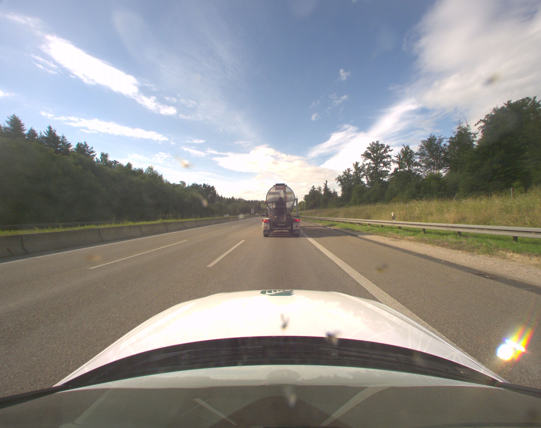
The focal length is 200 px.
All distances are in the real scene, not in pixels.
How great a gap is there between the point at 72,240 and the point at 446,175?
61564 mm

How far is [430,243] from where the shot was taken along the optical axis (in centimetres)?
914

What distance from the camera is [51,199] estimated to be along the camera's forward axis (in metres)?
30.9

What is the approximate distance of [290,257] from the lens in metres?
6.95

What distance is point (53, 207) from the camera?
29.0m

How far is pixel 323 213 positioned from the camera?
44.6 m

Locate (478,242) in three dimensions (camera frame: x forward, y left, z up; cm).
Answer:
(738, -743, -107)

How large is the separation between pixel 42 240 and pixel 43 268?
4.44m

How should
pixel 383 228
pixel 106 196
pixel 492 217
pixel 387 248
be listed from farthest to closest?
pixel 106 196 > pixel 383 228 > pixel 492 217 > pixel 387 248

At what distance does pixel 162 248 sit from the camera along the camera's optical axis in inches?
365

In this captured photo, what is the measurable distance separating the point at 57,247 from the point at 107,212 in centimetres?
3676

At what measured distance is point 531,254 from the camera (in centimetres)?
577

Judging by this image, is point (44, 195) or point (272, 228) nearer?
point (272, 228)

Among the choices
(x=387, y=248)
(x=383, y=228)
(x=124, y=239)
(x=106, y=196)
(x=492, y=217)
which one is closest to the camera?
(x=387, y=248)

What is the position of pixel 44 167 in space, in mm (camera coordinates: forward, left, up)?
(27873, 31593, 6156)

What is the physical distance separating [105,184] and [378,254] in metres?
46.3

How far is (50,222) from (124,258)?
33.5 m

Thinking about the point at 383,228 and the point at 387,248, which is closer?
the point at 387,248

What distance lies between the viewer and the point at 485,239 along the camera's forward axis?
24.0 ft

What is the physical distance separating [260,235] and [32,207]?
32866mm

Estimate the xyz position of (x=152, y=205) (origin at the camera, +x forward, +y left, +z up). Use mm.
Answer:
(54382, 32761, 1868)

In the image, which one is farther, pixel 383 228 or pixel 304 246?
pixel 383 228

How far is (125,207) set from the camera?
138 feet
